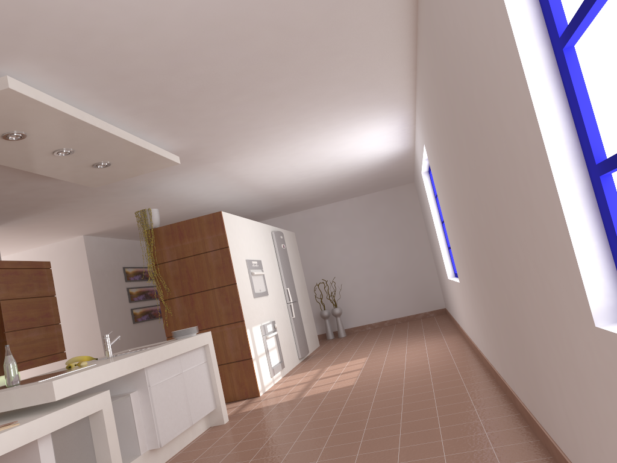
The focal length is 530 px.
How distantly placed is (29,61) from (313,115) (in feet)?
8.24

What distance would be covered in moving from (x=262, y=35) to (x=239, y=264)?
320cm

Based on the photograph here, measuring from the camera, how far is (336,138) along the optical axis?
5835 mm

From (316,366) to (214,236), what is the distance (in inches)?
88.4

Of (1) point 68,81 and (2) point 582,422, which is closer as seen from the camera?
(2) point 582,422

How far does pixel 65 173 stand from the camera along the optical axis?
4.48 m

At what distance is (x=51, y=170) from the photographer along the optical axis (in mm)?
4324

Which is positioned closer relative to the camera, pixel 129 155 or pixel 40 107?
pixel 40 107

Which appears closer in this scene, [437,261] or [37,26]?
[37,26]

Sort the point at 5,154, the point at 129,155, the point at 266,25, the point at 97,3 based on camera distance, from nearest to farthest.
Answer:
the point at 97,3 < the point at 266,25 < the point at 5,154 < the point at 129,155

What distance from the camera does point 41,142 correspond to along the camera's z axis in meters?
3.70

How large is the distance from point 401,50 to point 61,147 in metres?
2.56

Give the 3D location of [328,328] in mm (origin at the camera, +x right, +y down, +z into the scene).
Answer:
(373, 1788, 9880)

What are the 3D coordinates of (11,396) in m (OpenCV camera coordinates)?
(-1.51, 0.84, 2.73)

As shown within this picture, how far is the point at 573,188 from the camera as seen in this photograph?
1384 mm

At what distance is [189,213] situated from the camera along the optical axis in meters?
8.12

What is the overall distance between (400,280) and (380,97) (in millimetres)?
5700

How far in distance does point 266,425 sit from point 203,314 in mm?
1834

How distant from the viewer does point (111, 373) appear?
318cm

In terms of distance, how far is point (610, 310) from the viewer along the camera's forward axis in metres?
1.35

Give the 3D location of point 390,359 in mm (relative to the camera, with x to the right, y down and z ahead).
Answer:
(930, 1451, 6085)

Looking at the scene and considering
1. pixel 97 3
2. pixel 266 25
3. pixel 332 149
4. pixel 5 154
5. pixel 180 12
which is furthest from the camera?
pixel 332 149

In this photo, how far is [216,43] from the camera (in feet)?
10.4
